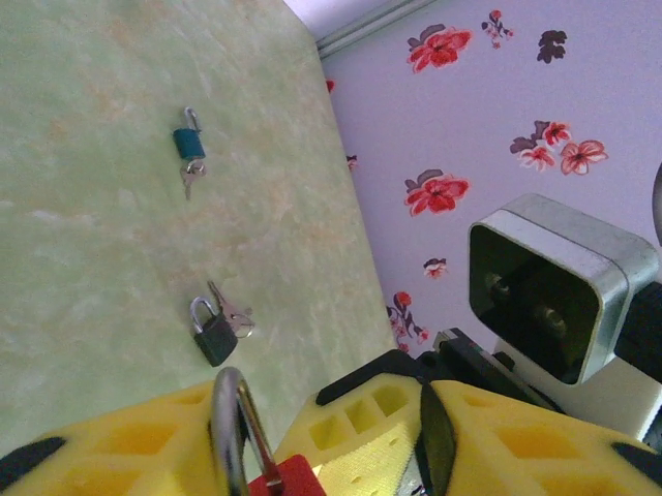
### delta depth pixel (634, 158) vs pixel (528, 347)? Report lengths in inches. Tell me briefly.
19.5 inches.

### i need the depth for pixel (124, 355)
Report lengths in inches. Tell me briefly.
It's 9.6 inches away.

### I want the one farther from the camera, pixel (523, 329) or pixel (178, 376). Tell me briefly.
Farther: pixel (178, 376)

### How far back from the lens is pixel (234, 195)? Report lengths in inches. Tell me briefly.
Maybe 15.7 inches.

